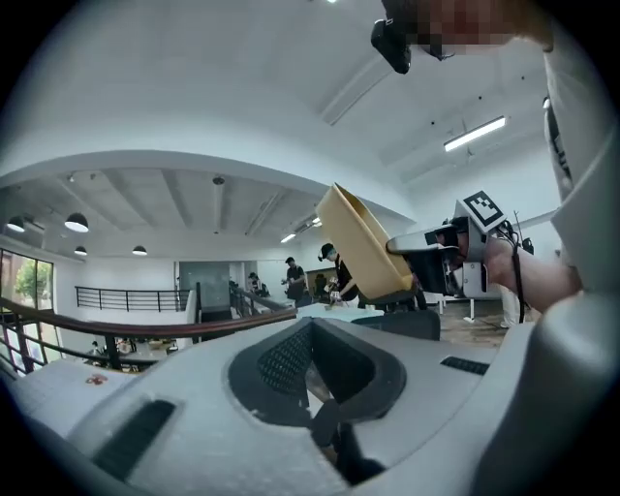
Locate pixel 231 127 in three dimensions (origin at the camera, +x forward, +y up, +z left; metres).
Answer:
(0.903, 0.953, 0.628)

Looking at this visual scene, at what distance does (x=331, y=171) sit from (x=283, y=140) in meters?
0.583

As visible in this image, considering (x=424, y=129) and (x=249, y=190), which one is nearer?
(x=424, y=129)

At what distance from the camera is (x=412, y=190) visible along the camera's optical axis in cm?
295.8

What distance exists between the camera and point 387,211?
2137 millimetres

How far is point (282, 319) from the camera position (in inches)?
38.43

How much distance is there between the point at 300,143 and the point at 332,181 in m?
0.502

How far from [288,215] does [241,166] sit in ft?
12.457

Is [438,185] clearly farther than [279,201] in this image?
No

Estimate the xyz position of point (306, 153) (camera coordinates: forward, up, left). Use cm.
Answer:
(129.8, 90.3, 2.2)

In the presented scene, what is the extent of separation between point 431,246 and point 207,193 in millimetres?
4354

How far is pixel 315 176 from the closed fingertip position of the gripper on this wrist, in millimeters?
1380

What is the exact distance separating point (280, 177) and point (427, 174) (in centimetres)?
347.8

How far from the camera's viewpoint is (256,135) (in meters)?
1.022

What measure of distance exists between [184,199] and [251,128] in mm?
3641

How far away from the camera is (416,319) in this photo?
64.4cm

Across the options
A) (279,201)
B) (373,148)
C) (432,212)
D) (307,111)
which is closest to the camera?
(307,111)

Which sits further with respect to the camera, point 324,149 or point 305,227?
point 305,227

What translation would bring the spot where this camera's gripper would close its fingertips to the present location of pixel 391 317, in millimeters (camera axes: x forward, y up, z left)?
(608, -361, -467)

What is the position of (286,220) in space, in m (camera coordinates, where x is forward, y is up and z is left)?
(5.087, 0.875, 0.799)

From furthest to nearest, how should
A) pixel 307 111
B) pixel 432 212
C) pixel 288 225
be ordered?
pixel 288 225
pixel 432 212
pixel 307 111

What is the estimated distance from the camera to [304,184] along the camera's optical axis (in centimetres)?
130.8

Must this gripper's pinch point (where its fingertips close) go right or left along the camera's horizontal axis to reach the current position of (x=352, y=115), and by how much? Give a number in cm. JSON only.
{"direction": "right", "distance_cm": 61.2}

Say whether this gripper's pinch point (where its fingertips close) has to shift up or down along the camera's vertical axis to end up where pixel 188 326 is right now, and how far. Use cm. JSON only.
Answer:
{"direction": "down", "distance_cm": 43.9}

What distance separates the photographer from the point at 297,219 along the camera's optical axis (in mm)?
5084

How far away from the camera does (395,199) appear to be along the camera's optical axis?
7.597 feet

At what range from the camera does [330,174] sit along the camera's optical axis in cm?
142.6
